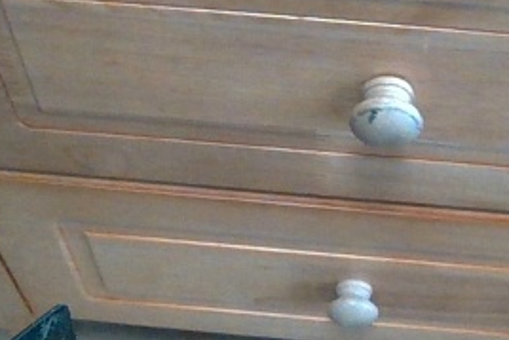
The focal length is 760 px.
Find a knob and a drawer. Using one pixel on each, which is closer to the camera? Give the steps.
Knob: at (388, 118), depth ≈ 25.8 cm
Drawer: at (185, 259), depth ≈ 38.0 cm
Compare the depths: 25.8 < 38.0
Closer: knob
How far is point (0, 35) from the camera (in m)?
0.265
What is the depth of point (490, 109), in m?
0.277
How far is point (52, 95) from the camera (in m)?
0.288
